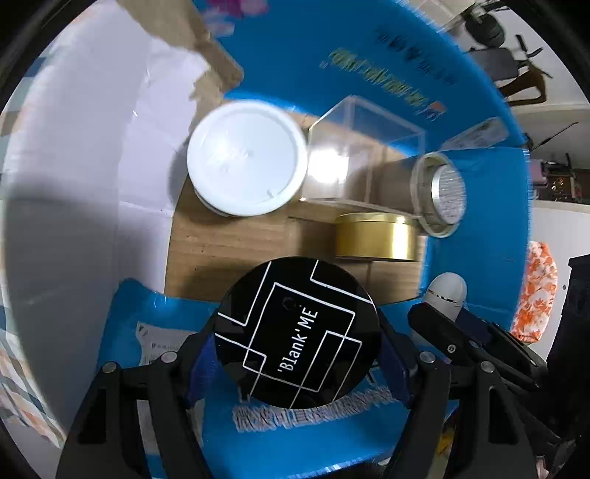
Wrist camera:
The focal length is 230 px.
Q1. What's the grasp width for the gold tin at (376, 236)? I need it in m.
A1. It's about 0.027m across.

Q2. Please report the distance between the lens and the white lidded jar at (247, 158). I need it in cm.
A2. 9.2cm, roughly.

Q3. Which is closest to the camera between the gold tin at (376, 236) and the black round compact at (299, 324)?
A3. The black round compact is closer to the camera.

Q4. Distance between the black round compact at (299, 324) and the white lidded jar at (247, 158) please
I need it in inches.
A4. approx 2.9in

